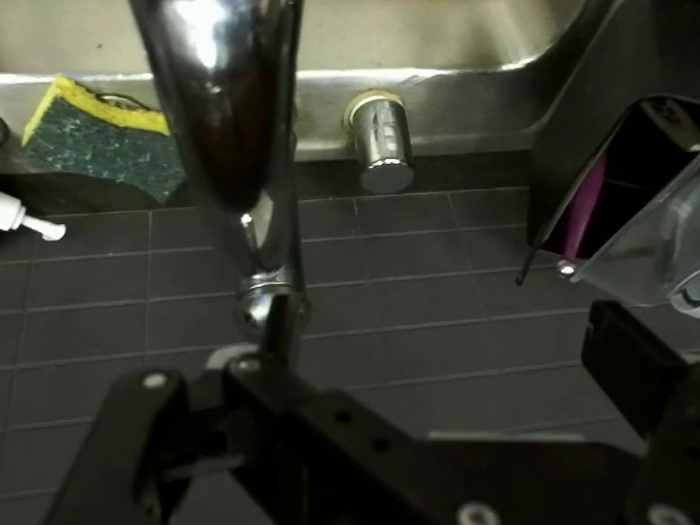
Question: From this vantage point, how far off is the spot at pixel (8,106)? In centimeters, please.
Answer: 37.4

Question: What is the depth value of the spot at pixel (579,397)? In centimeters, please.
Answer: 46.4

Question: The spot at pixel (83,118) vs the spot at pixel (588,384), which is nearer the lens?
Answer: spot at pixel (83,118)

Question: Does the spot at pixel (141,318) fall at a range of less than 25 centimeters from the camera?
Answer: No.

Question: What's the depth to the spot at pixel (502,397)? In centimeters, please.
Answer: 45.8

